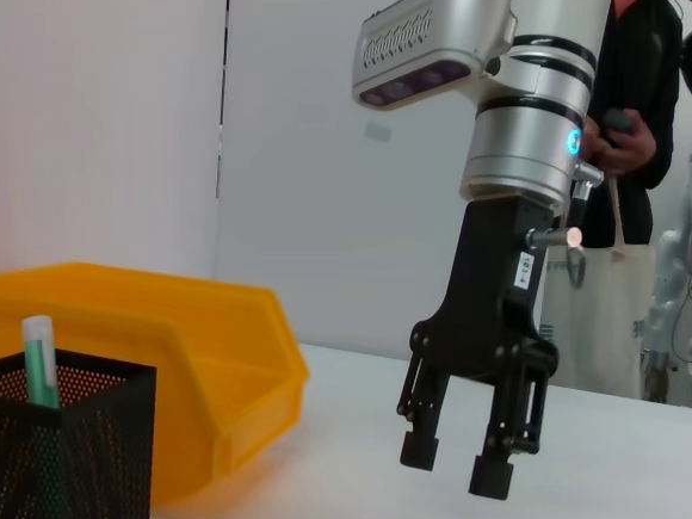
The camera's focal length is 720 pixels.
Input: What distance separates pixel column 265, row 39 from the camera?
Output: Approx. 85.4 cm
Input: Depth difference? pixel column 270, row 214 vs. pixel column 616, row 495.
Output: Approx. 36.2 cm
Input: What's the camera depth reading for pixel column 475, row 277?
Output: Approx. 35.9 cm
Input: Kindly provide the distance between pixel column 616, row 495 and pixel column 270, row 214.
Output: Approx. 50.7 cm
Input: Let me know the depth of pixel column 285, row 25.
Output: Approx. 84.5 cm
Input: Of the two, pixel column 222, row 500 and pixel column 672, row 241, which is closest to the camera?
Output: Pixel column 222, row 500
